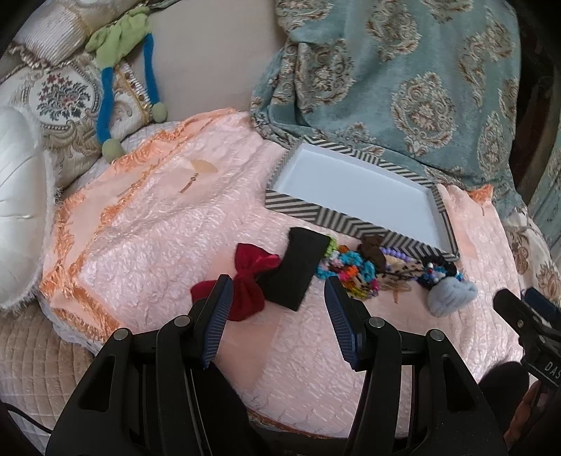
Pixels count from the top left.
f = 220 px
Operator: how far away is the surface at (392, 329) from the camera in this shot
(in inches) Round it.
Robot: 3in.
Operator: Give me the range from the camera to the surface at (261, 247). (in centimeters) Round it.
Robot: 27cm from the camera.
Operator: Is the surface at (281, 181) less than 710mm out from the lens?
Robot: Yes
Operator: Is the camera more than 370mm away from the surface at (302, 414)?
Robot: No
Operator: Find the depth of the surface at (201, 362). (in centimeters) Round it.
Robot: About 6cm from the camera.
